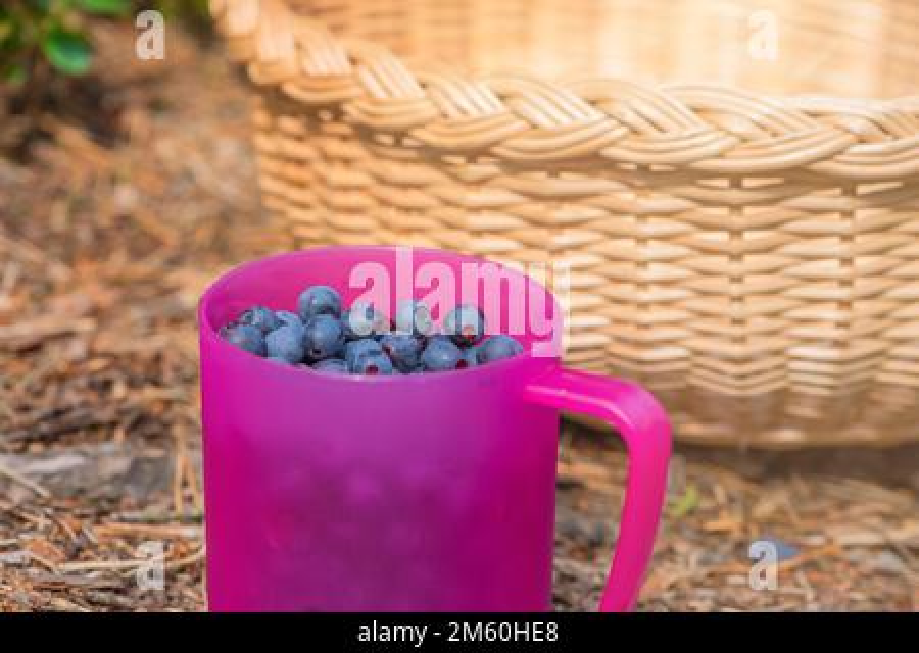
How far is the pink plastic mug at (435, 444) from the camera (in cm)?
98.3
